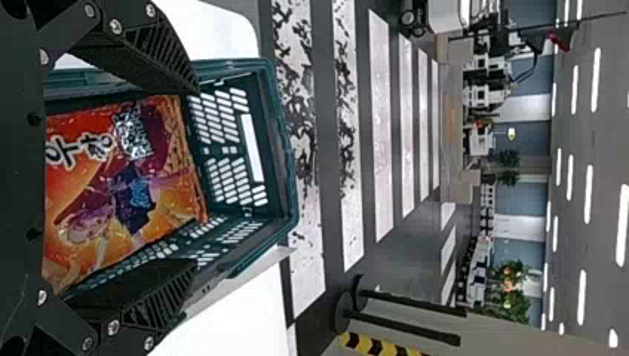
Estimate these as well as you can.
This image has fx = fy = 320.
Operator: Estimate how far from the lens the spot at (542, 220) is. Use m.
Robot: approx. 11.79 meters
Operator: At what distance from the camera does the spot at (386, 120) appear (m)?
Robot: approx. 3.42 meters
Operator: What's the depth to the spot at (554, 171) (m)?
Robot: approx. 10.99 meters
Operator: Which is the more distant of the spot at (297, 28) and the spot at (591, 211)?
Robot: the spot at (591, 211)
